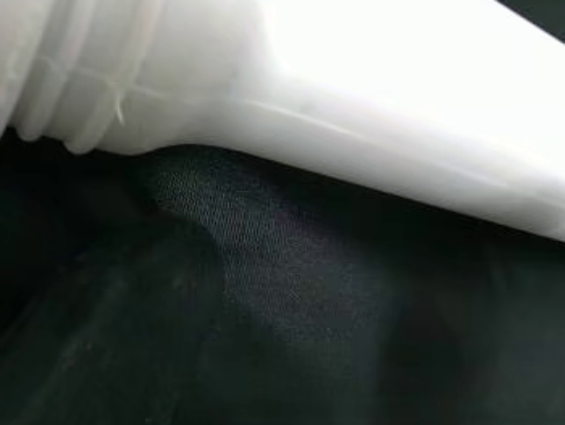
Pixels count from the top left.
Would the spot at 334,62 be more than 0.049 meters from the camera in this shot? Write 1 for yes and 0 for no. 1
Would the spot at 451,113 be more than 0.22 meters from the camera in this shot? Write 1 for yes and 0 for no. 0
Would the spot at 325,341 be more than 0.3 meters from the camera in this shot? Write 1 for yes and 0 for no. 0
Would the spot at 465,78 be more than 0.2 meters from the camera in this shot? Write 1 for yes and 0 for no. 0
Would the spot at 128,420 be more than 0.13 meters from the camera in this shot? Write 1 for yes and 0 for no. 0
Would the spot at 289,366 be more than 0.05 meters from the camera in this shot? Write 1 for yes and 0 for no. 1
